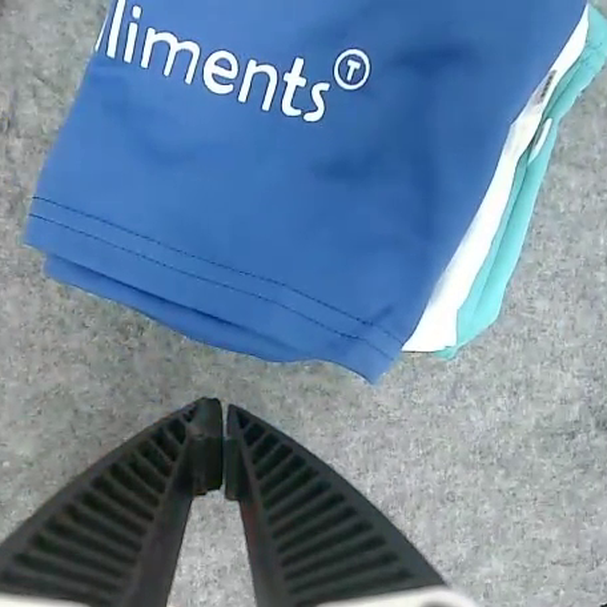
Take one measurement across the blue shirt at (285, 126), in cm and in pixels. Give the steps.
True size: about 17.5 cm
Opposite edges: (95, 48), (527, 227)
Size in pixels = sqrt((527 - 95)^2 + (227 - 48)^2) = 468 px
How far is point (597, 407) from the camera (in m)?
0.296
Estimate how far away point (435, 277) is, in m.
0.205
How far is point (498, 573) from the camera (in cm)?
30.5
